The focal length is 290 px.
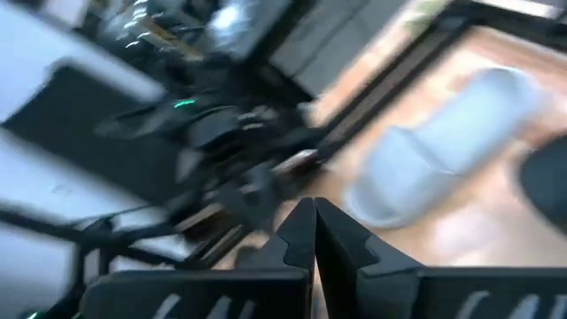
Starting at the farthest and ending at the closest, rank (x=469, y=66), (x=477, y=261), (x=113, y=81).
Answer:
(x=113, y=81) > (x=469, y=66) > (x=477, y=261)

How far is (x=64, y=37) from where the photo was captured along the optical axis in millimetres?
2897

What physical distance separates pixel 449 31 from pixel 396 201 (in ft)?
0.948

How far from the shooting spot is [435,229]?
327mm

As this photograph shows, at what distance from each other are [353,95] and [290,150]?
11.05 inches

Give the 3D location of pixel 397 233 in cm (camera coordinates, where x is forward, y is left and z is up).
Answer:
(36.0, -13.6, -9.2)

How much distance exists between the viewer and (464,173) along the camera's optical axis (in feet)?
1.064

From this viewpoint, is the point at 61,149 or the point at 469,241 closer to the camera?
the point at 469,241

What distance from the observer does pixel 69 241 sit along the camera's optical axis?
0.526 meters

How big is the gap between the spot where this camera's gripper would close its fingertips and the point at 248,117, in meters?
0.211

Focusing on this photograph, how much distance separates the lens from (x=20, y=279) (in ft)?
8.226

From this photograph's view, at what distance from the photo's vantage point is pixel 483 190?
1.014 ft

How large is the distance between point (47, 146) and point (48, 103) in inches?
16.49

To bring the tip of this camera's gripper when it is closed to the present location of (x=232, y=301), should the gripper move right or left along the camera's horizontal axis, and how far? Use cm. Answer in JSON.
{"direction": "left", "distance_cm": 1.8}

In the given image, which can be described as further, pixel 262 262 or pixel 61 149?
pixel 61 149

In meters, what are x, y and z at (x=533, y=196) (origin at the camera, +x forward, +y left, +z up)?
(0.211, -0.181, -0.027)

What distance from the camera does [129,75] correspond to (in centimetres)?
322.5

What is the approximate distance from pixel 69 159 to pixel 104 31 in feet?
4.816

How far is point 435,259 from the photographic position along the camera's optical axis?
1.022 ft

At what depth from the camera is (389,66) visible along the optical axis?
1.644 feet

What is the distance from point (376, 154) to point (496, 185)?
0.432 feet

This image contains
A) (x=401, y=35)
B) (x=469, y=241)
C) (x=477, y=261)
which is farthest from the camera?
(x=401, y=35)

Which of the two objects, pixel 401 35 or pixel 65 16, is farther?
pixel 65 16

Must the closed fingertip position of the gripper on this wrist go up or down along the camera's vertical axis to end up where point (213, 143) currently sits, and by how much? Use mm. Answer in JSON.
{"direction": "up", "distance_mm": 36}

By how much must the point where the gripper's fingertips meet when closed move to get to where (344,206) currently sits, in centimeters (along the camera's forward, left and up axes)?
(33.9, -7.6, -5.4)

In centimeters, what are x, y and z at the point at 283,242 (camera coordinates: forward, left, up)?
(6.9, 0.1, -2.0)

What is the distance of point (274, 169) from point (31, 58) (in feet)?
11.664
